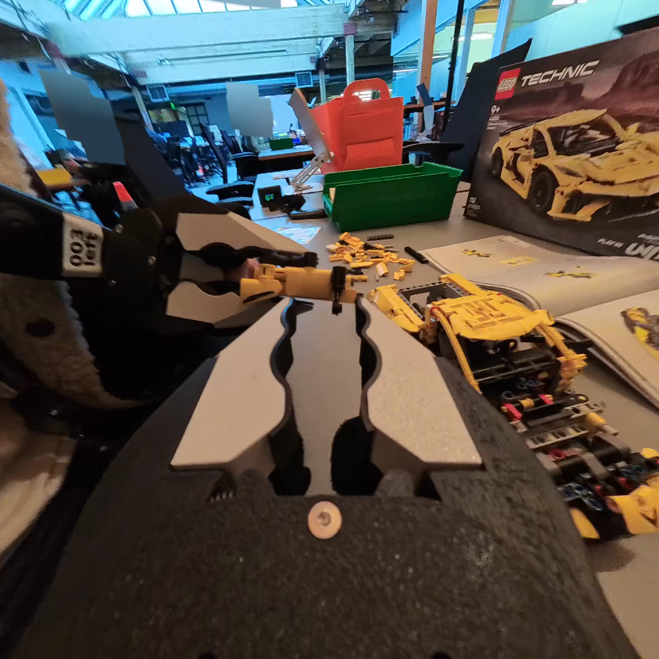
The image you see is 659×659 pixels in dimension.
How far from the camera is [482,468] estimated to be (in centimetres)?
6.2

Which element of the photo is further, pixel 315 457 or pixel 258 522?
pixel 315 457

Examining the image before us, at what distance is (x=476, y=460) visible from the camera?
63mm

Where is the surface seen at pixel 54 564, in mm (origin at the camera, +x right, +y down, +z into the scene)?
(-165, 141, 165)

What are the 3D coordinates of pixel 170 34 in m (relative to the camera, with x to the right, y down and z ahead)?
(-2.606, -4.837, 4.538)

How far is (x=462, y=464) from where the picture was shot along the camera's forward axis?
62 mm

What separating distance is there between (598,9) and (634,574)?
5.801 meters

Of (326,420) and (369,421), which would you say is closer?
(369,421)

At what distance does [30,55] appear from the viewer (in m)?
4.266

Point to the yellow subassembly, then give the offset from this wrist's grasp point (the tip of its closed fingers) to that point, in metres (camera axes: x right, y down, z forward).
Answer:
(303, 281), offset (-0.013, -0.010, -0.009)

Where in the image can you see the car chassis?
(499,338)

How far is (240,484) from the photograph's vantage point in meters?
0.058

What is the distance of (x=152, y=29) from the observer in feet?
14.596

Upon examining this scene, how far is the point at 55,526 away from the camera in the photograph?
18.0 centimetres

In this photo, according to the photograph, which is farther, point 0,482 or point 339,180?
point 339,180

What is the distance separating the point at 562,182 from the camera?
45.5 cm

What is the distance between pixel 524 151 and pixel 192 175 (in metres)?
5.278

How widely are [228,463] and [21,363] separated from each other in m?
0.218

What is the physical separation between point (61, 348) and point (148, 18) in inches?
275.51
